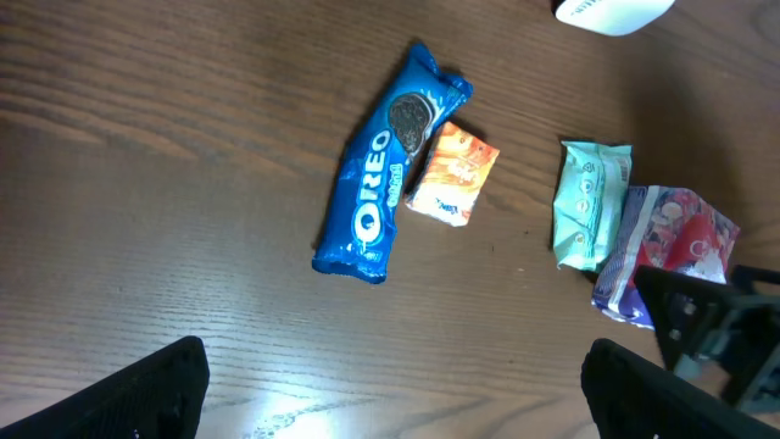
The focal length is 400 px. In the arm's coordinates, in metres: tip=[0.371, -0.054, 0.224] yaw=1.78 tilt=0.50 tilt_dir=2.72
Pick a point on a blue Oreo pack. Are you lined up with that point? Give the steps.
Blue Oreo pack: at (427, 95)
Spot straight below the gripper: (301, 246)
Gap right in the image: about 0.090 m
Gap up in the image: about 0.118 m
Image right, in the arm's axes = (cos(yaw), sin(yaw)) = (cos(1.78), sin(1.78)) = (-0.208, 0.978)
Image up, in the arm's axes = (-sin(yaw), cos(yaw)) = (-0.978, -0.208)
Move = gap right * image right + gap up * image up = 0.090 * (-0.208, 0.978) + 0.118 * (-0.978, -0.208) = (-0.134, 0.063) m
Goal = tip + move = (0.371, -0.054) + (-0.134, 0.063) = (0.237, 0.009) m
Distance to move = sqrt((-0.134)^2 + 0.063^2) = 0.148 m
Lined up (within 0.02 m)? 0.148 >= 0.02, so no
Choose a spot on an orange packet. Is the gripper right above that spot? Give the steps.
Orange packet: at (461, 157)
Spot straight below the gripper: (301, 246)
Gap right in the image: about 0.120 m
Gap up in the image: about 0.072 m
Image right, in the arm's axes = (cos(yaw), sin(yaw)) = (cos(1.78), sin(1.78)) = (-0.208, 0.978)
Image up, in the arm's axes = (-sin(yaw), cos(yaw)) = (-0.978, -0.208)
Move = gap right * image right + gap up * image up = 0.120 * (-0.208, 0.978) + 0.072 * (-0.978, -0.208) = (-0.095, 0.102) m
Goal = tip + move = (0.371, -0.054) + (-0.095, 0.102) = (0.276, 0.048) m
Distance to move = sqrt((-0.095)^2 + 0.102^2) = 0.139 m
Lined up (within 0.02 m)? 0.139 >= 0.02, so no
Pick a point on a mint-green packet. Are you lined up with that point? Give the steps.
Mint-green packet: at (597, 166)
Spot straight below the gripper: (301, 246)
Gap right in the image: about 0.257 m
Gap up in the image: about 0.070 m
Image right, in the arm's axes = (cos(yaw), sin(yaw)) = (cos(1.78), sin(1.78)) = (-0.208, 0.978)
Image up, in the arm's axes = (-sin(yaw), cos(yaw)) = (-0.978, -0.208)
Move = gap right * image right + gap up * image up = 0.257 * (-0.208, 0.978) + 0.070 * (-0.978, -0.208) = (-0.122, 0.237) m
Goal = tip + move = (0.371, -0.054) + (-0.122, 0.237) = (0.249, 0.183) m
Distance to move = sqrt((-0.122)^2 + 0.237^2) = 0.267 m
Lined up (within 0.02 m)? 0.267 >= 0.02, so no
